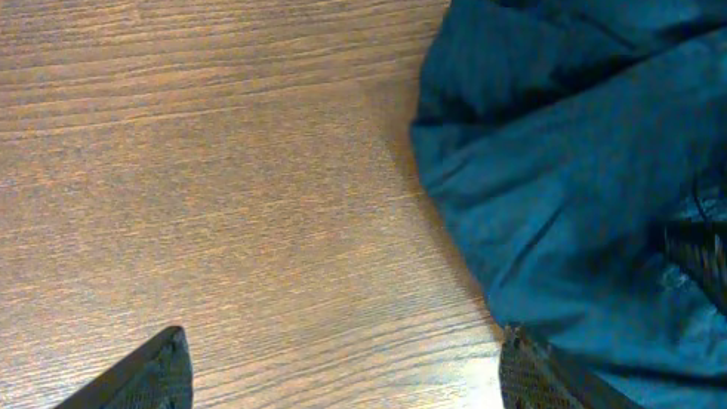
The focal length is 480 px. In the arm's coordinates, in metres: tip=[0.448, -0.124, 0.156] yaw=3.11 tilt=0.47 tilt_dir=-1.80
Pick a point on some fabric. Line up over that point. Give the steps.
Fabric: at (616, 74)
Spot straight below the gripper: (316, 244)
Offset right in the picture ≈ 0.163 m
Offset up in the picture ≈ 0.095 m
Picture right, in the arm's axes = (cos(yaw), sin(yaw)) = (cos(3.11), sin(3.11)) = (-1.000, 0.032)
Picture up, in the arm's axes = (-sin(yaw), cos(yaw)) = (-0.032, -1.000)
Move = offset right × picture right + offset up × picture up = 0.163 × (-1.000, 0.032) + 0.095 × (-0.032, -1.000) = (-0.166, -0.090) m
Goal = tip + move = (0.448, -0.124) + (-0.166, -0.090) = (0.282, -0.214) m
Distance to move = √((-0.166)² + (-0.090)²) = 0.189 m
Already lined up (within 0.02 m)? 0.189 ≥ 0.02, so no
